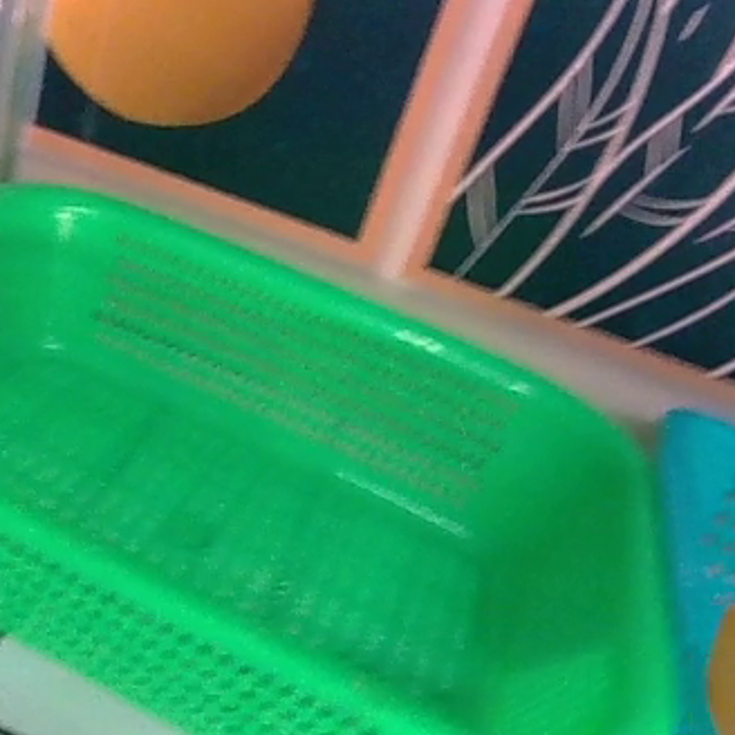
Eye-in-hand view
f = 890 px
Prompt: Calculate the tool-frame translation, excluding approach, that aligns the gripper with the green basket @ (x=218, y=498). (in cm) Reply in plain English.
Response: The alignment correction needed for the green basket @ (x=218, y=498) in gripper coordinates is 2.4 centimetres to the left and 21.2 centimetres down.

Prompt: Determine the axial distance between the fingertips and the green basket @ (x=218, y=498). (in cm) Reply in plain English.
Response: I'd say 30.1 centimetres.

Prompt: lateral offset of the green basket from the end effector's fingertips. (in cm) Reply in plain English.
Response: 2.4 centimetres to the left to line up with the green basket.

